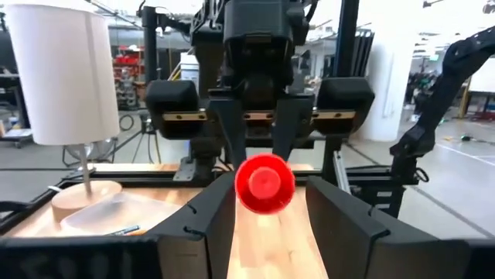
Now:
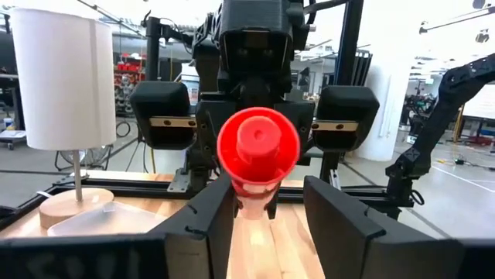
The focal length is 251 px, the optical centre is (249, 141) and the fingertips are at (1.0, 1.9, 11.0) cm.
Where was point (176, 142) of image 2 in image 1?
[187, 134]
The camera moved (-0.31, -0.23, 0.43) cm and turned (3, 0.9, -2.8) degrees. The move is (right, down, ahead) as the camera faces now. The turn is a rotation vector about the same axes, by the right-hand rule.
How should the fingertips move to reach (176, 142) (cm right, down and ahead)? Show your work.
Same point in image 1: (187, 134)
Lens distortion: small
Corrected for the turn = (187, 134) rotated by (-3, -0.9, 2.8) degrees = (183, 144)
Disparity in x = 183 - 176 = 7 px, too small to triangulate
Estimated depth ≈ 21.7 cm
Right of the camera = (x - centre x) · depth / focal length = (176 - 249) · 21.7 / 251 = -6.3 cm
Down from the camera = (y - centre y) · depth / focal length = (142 - 141) · 21.7 / 251 = 0.1 cm
Offset = (right, down, depth) - fingertips = (-6.3, 0.1, 21.7) - (1.0, 1.9, 11.0) = (-7.3, -1.8, 10.7) cm
Would the fingertips close on that exact spot? no
